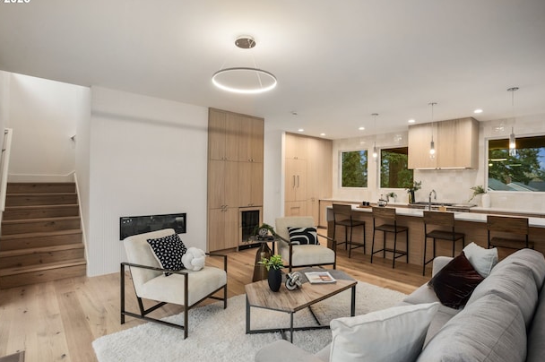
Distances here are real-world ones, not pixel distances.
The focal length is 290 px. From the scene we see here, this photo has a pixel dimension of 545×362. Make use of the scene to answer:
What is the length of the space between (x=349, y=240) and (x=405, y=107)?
2.57 metres

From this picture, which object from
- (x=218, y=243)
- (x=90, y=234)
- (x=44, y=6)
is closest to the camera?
(x=44, y=6)

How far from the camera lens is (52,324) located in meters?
2.74

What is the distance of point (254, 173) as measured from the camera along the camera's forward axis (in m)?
5.83

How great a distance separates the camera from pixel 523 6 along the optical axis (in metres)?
2.06

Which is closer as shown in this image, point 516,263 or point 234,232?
point 516,263

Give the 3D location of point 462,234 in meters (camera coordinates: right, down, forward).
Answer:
(2.72, 0.77, 4.17)

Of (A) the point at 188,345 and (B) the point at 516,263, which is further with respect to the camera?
(A) the point at 188,345

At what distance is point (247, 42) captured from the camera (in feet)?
8.76

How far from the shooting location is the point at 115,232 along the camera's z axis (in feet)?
13.8

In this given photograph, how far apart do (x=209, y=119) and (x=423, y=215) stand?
12.5 feet

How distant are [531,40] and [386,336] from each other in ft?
9.67

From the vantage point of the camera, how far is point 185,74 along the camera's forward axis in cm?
357

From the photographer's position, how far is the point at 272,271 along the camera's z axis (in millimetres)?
2507

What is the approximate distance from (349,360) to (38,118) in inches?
285

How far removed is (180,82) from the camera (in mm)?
3871

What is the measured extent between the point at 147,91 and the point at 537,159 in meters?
6.68

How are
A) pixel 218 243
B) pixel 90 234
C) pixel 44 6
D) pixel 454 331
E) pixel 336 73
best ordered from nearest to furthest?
pixel 454 331 < pixel 44 6 < pixel 336 73 < pixel 90 234 < pixel 218 243

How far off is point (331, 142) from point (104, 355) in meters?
7.43

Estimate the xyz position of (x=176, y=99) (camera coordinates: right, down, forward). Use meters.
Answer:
(-1.52, -1.30, 4.66)

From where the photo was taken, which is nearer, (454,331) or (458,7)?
(454,331)

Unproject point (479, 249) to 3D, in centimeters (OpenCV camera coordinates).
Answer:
(174, 58, 244)

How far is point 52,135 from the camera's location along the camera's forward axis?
6.12 meters
